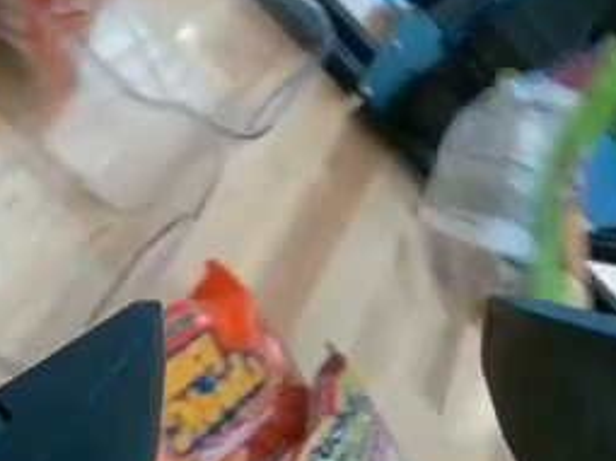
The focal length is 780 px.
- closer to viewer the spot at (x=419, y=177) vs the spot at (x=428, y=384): spot at (x=428, y=384)
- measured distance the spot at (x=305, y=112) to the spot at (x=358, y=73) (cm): 9
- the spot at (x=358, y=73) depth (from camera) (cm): 71
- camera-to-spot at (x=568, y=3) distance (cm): 62
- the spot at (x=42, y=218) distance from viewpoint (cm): 42
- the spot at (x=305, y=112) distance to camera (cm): 65
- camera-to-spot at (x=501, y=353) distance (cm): 10
